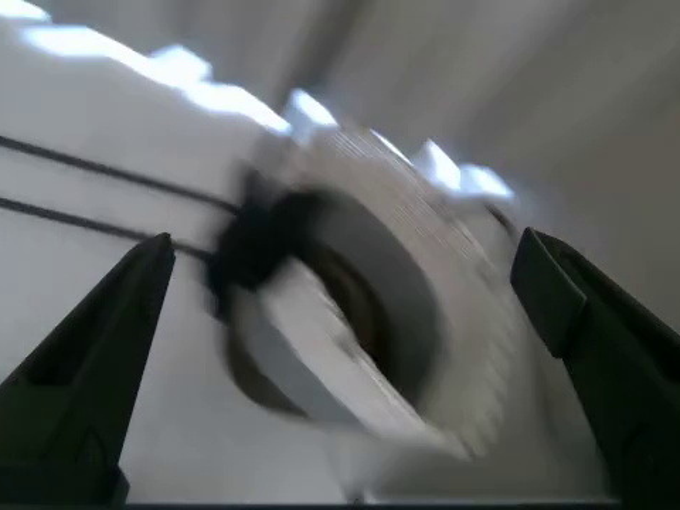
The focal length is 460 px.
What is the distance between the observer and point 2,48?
98.7 centimetres

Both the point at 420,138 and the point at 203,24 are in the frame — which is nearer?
the point at 203,24

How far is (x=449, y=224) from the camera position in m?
0.771

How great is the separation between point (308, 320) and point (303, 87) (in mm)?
802

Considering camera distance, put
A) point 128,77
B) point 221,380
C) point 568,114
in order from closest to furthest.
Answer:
point 221,380 → point 128,77 → point 568,114

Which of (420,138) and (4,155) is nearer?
(4,155)

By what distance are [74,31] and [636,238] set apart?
147.0 centimetres

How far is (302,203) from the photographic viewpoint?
541 mm

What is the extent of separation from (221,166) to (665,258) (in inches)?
42.01

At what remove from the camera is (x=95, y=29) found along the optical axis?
3.571ft

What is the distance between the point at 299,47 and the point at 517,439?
112.1 cm

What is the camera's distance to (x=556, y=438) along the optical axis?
4.049ft

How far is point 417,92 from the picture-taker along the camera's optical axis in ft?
4.092

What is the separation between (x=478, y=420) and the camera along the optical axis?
63.4 cm

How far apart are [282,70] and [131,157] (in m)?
0.443

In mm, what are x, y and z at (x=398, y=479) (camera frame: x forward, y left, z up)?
(1000, -127, -488)

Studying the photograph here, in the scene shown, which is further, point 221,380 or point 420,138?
point 420,138

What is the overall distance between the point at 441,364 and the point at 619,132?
2.973 ft

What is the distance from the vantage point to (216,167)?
1.121 m

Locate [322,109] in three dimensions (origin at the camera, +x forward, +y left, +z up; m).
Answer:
(1.307, 0.051, 0.416)

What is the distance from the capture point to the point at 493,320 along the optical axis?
72.0 centimetres

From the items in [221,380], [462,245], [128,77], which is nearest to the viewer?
[462,245]

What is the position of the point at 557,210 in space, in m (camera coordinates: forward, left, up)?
(1.364, -0.629, 0.130)
